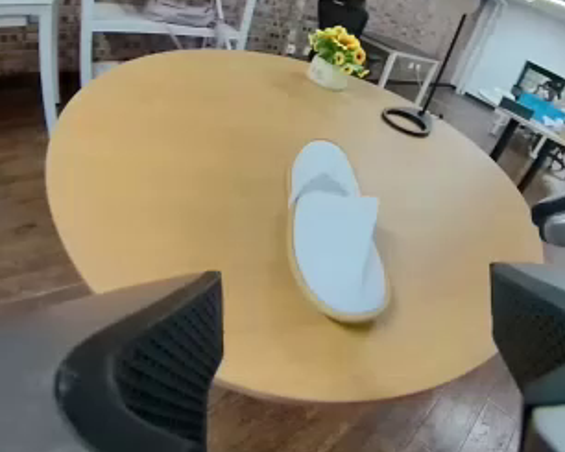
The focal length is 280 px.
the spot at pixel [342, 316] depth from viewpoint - 10.6 inches
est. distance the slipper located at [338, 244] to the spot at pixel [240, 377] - 6.2 inches
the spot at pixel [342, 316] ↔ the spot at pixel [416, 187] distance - 12.7 inches
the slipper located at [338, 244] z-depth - 12.0 inches
